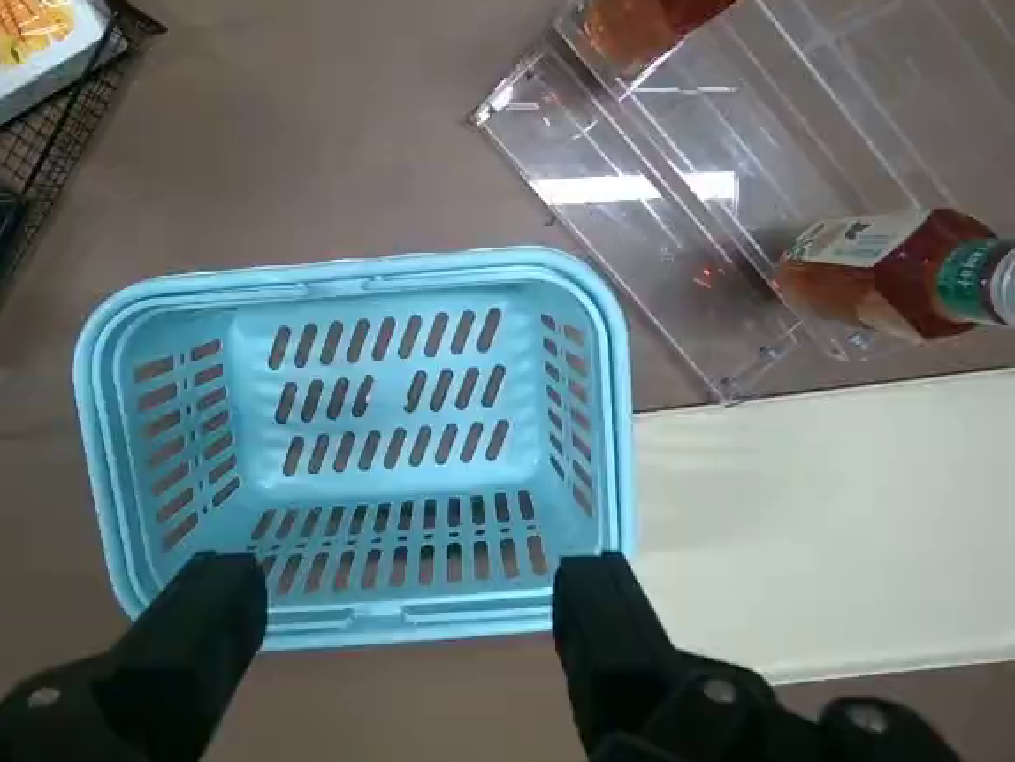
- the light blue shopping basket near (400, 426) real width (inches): 12.6
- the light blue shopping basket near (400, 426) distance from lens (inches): 22.9
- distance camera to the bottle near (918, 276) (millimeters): 348
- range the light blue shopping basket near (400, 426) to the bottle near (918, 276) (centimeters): 38.1
